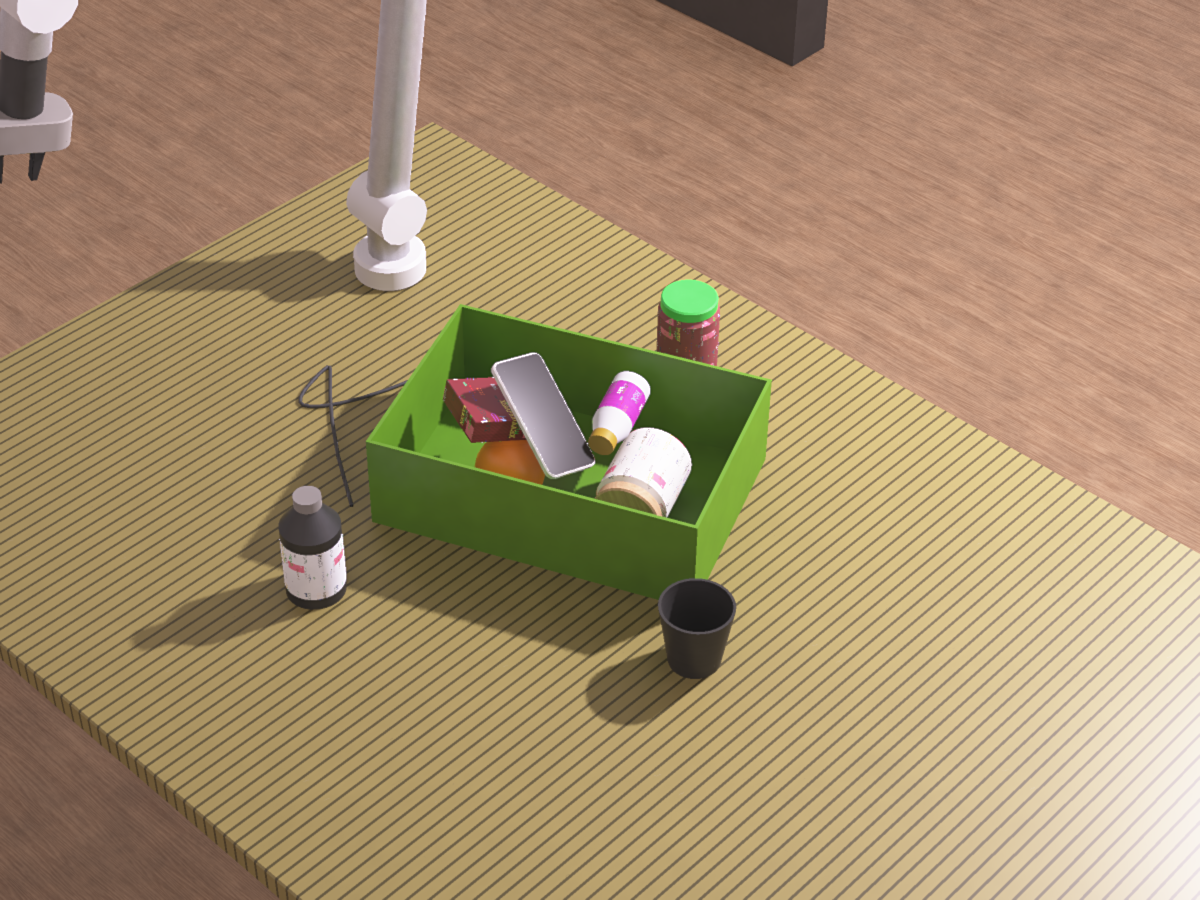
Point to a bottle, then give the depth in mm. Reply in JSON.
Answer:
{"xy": [618, 412], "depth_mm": 2524}

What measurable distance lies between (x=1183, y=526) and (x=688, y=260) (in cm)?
109.7

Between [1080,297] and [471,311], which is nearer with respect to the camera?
[471,311]

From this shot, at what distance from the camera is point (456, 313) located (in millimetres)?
2623

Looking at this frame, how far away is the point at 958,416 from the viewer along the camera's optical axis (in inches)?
158.47

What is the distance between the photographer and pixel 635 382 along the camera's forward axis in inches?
100.70

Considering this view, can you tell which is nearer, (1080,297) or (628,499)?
(628,499)

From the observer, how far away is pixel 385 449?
2.451 m

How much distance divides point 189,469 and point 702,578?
24.12 inches

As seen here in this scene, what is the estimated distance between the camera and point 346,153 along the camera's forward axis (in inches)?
181.97

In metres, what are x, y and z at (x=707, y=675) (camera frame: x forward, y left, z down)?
(2.361, -0.112, 0.235)

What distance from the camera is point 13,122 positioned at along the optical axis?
7.676ft

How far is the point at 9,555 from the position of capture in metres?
2.488

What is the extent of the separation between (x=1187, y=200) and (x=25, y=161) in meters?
2.343

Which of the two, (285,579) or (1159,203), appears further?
(1159,203)

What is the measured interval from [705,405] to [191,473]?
0.594 m

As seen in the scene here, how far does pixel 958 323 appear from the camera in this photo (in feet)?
13.859

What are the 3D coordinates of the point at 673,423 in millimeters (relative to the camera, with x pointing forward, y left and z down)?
(2630, -85, -31)
